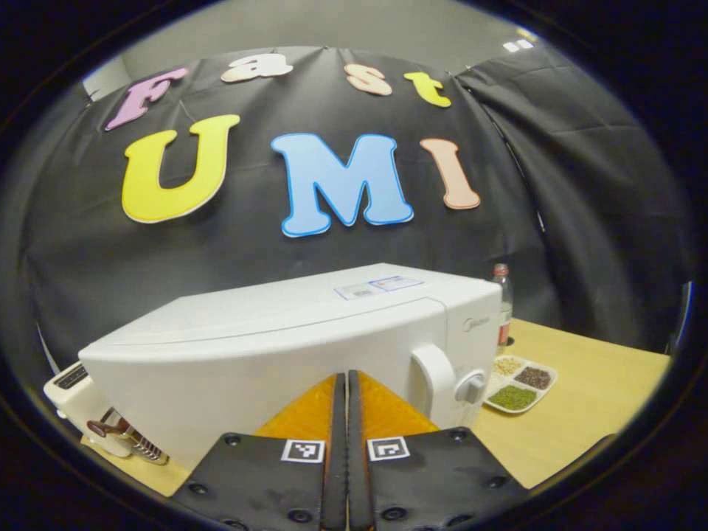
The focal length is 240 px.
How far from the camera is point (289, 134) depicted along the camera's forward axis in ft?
1.77

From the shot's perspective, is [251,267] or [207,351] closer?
[207,351]

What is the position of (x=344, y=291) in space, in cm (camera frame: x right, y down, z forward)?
(-1.1, 3.2, 25.3)

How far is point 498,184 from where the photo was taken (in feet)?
2.71

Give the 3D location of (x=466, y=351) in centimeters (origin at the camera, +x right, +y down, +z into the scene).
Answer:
(10.7, 9.1, 19.1)

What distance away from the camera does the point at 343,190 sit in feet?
1.93

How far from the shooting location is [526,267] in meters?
0.80

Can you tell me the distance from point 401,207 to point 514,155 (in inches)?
31.02

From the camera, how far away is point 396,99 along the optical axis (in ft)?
2.26

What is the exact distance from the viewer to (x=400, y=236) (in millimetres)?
647

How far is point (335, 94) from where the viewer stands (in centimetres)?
60.0

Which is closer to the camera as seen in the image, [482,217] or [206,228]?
[206,228]

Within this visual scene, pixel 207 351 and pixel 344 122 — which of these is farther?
pixel 344 122

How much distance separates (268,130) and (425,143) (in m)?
0.53

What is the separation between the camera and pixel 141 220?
0.38 meters

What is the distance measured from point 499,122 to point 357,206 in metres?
1.03

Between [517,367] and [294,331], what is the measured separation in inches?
19.29

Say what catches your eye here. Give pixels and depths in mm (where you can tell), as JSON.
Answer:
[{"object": "white microwave", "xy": [279, 332], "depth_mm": 151}, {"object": "knob", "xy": [470, 387], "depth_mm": 186}, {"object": "white toaster", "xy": [78, 389]}]
